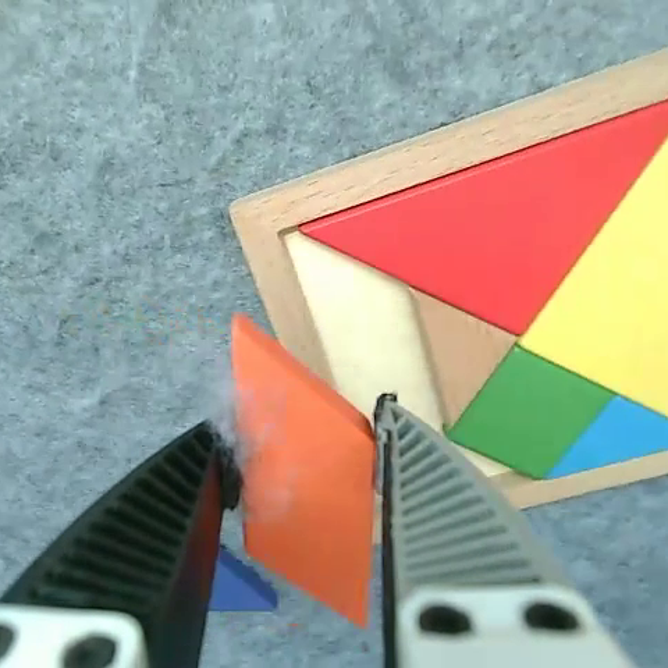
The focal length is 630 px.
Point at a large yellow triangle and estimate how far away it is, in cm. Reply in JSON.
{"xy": [622, 323], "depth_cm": 16.8}
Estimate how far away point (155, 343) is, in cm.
18.4
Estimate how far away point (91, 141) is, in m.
0.16
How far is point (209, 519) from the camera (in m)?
0.11
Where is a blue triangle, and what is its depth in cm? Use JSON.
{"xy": [625, 432], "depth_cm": 18.3}
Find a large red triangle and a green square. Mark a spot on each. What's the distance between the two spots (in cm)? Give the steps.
Large red triangle: at (486, 237), depth ≈ 15.8 cm
Green square: at (532, 409), depth ≈ 18.0 cm
Gap in the image plane ≈ 5.0 cm
Depth gap = 18.0 - 15.8 = 2.2 cm
Straight-line distance = √(gap in the image plane² + depth gap²) = √(5.0² + 2.2²) = 5.5 cm
